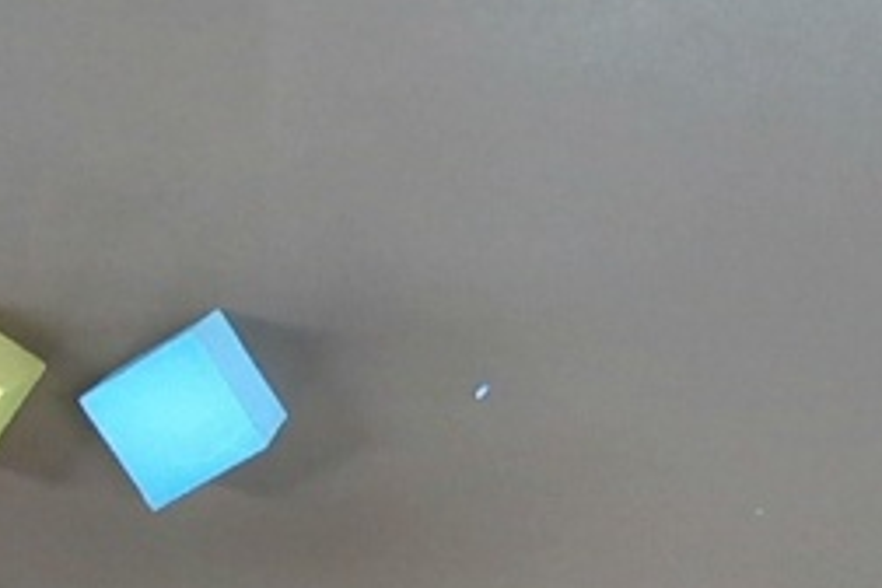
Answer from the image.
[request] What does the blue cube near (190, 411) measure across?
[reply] My estimate is 7.0 centimetres.
